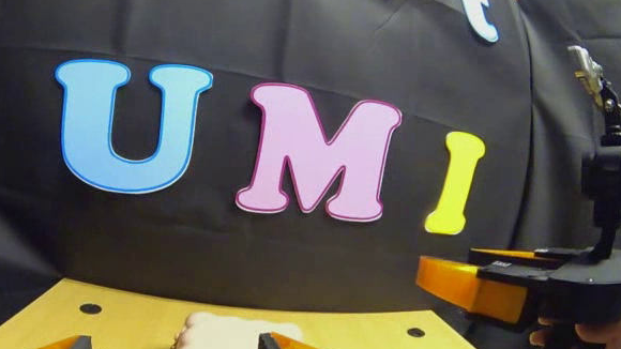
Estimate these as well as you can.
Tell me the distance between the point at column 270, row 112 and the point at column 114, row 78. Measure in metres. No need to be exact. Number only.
0.39
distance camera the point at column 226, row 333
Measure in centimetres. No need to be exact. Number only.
57
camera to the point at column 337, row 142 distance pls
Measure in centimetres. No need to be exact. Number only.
86
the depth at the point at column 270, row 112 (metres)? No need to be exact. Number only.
0.81
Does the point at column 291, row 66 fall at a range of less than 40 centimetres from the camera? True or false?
False
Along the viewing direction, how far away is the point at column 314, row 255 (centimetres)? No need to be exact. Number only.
89
